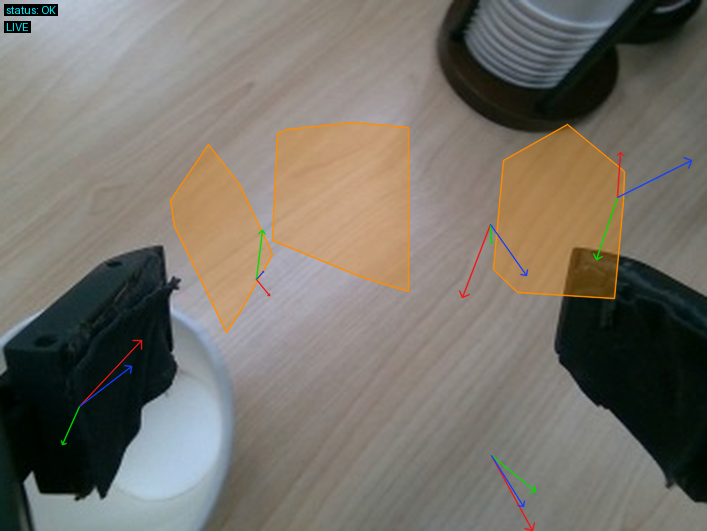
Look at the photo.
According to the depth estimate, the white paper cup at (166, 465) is 19.7 centimetres from the camera.
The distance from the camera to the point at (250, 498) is 19.9 centimetres.
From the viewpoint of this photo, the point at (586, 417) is 23.5 centimetres away.
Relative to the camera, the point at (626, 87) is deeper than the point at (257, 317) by 8.2 centimetres.
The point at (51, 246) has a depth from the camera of 21.9 centimetres.
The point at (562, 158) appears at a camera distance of 28.1 centimetres.
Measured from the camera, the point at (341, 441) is 21.3 centimetres away.
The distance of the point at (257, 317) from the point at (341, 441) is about 6.8 centimetres.
